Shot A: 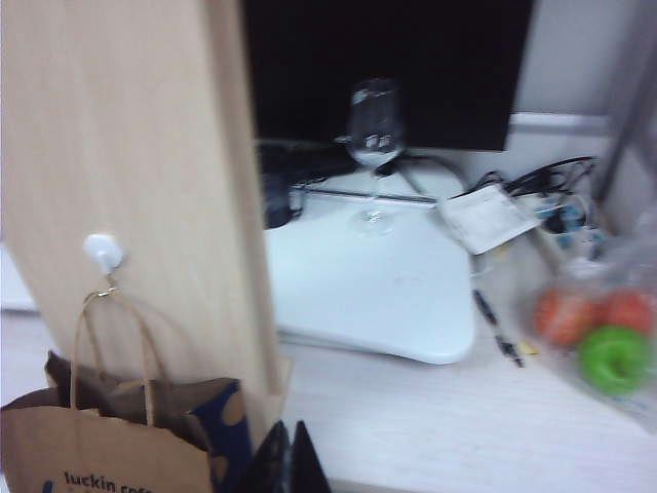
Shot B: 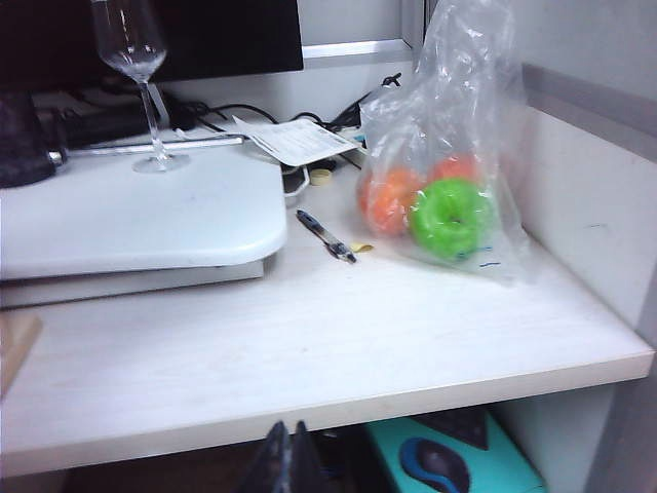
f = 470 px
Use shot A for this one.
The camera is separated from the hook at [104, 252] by 360 mm.
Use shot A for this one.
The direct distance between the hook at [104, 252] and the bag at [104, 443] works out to 166 mm.
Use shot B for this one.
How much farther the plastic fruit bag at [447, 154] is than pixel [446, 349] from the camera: 78 mm.
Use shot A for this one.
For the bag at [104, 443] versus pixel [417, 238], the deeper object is pixel [417, 238].
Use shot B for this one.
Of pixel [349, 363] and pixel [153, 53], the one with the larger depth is pixel [153, 53].
